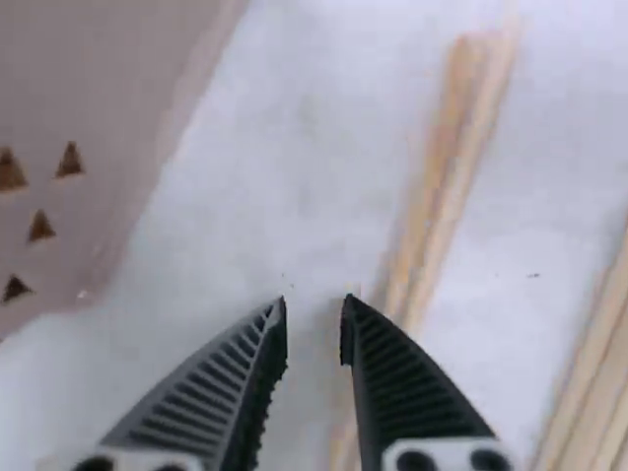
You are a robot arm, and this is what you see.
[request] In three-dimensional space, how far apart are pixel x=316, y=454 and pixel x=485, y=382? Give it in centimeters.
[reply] 5.9 centimeters.
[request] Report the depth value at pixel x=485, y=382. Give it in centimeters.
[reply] 13.7 centimeters.
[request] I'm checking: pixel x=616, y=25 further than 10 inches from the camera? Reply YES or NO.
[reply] NO.
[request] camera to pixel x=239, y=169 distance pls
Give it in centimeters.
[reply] 13.2 centimeters.
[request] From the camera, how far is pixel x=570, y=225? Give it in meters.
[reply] 0.124 meters.
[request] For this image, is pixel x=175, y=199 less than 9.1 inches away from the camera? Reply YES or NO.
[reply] YES.
